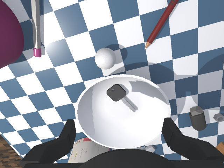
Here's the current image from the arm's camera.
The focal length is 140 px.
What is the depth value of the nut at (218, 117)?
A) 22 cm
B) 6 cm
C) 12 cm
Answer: A) 22 cm
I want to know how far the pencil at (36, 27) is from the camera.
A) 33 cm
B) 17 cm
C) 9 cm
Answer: B) 17 cm
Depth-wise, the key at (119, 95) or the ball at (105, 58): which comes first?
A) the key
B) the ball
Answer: B) the ball
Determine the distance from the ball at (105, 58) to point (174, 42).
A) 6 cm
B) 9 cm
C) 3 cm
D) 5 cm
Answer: B) 9 cm
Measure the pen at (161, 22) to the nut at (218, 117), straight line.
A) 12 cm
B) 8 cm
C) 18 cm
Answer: C) 18 cm
